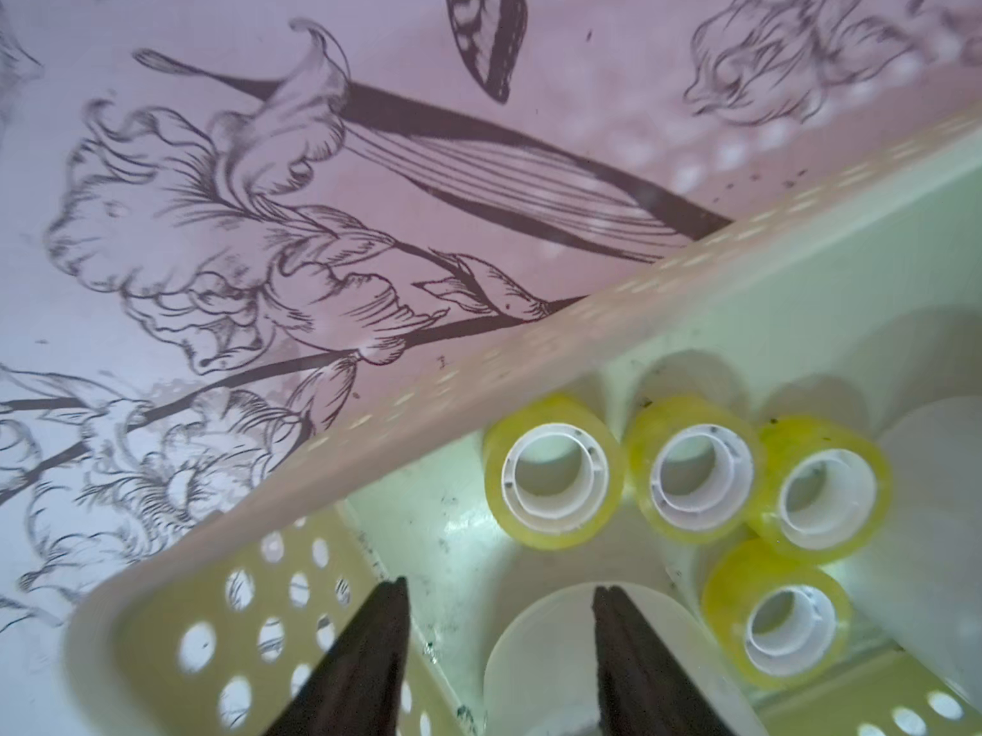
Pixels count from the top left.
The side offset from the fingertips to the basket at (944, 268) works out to 15.9 centimeters to the right.
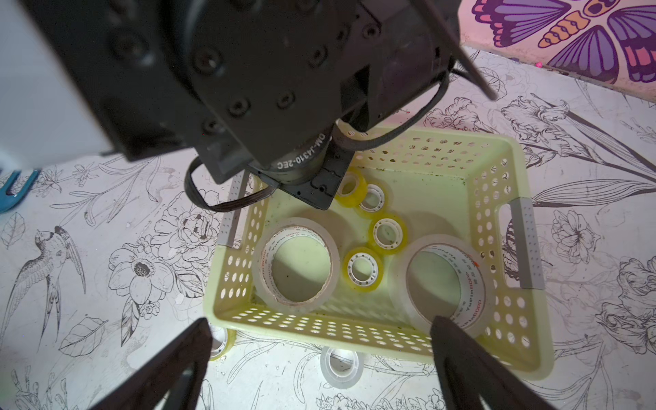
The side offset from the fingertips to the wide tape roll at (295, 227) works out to 3.3 centimeters to the left.
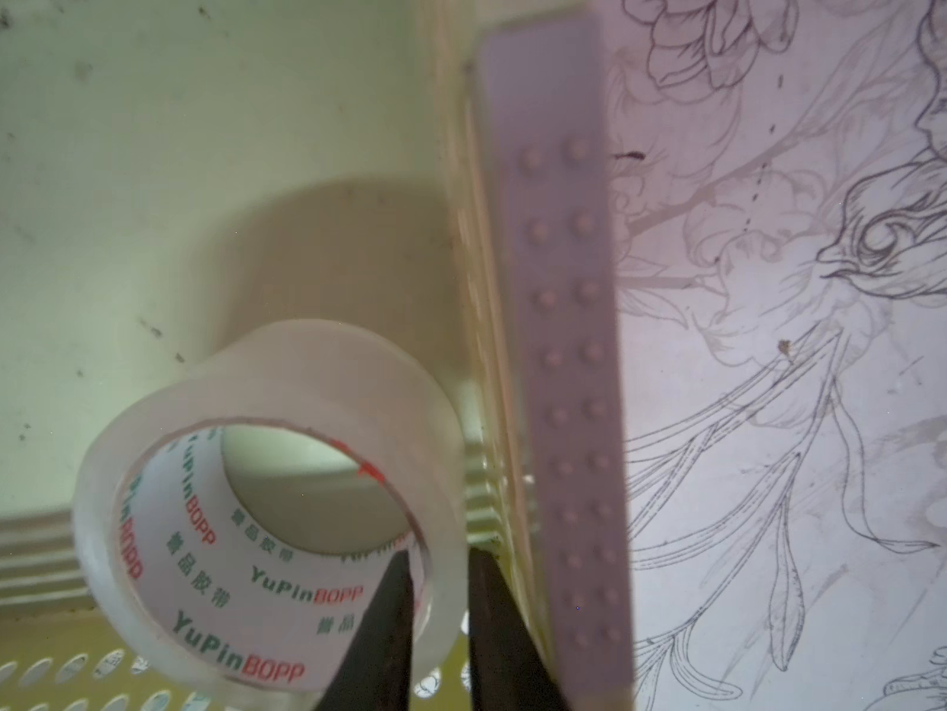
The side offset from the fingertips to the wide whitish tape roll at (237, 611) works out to 6.4 centimeters to the left.
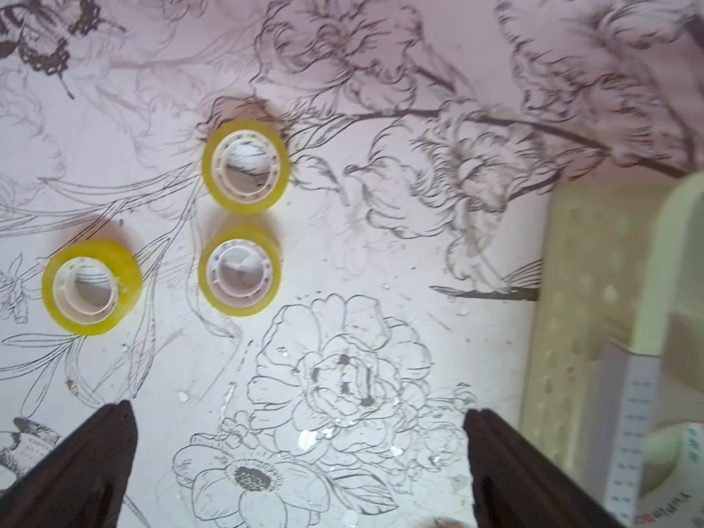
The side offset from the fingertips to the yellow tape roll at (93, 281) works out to 11.9 centimeters to the left.
